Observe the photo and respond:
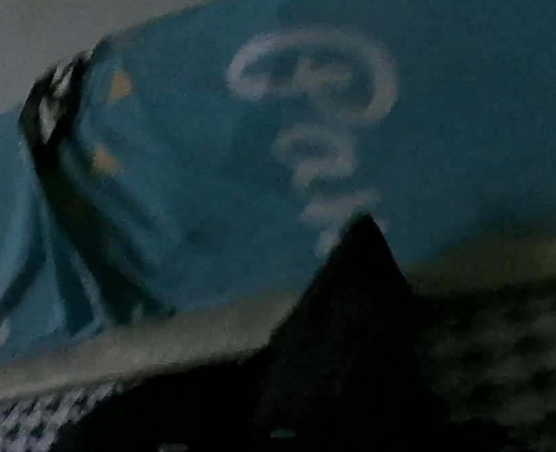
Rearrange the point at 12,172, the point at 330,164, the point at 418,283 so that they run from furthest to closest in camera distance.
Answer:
the point at 12,172, the point at 330,164, the point at 418,283

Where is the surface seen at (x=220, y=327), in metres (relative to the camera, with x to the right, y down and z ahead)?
(-0.030, 0.051, 0.254)

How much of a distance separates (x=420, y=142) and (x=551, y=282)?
3.79 inches

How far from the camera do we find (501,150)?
0.792 feet

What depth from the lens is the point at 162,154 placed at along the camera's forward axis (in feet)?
0.91

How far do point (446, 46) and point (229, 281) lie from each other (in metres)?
0.17

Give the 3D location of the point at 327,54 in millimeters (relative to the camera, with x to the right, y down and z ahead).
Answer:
(24, -89, 251)

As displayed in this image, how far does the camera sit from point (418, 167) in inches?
9.94

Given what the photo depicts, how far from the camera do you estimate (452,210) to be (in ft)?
0.83

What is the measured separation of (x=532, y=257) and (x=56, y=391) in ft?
0.87

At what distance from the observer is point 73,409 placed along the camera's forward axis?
241 millimetres

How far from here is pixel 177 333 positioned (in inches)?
10.40

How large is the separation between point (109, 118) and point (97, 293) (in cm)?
10.4

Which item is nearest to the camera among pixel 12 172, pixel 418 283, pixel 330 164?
pixel 418 283

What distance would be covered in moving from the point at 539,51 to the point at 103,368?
290 mm

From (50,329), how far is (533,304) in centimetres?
28.3

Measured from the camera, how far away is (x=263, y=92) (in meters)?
0.26

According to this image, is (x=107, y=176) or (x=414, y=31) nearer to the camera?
(x=414, y=31)

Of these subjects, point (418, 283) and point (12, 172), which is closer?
point (418, 283)

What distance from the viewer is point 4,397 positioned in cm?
27.6

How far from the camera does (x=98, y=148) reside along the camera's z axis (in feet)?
0.93

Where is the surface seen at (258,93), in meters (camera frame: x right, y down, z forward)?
(-0.011, -0.070, 0.261)
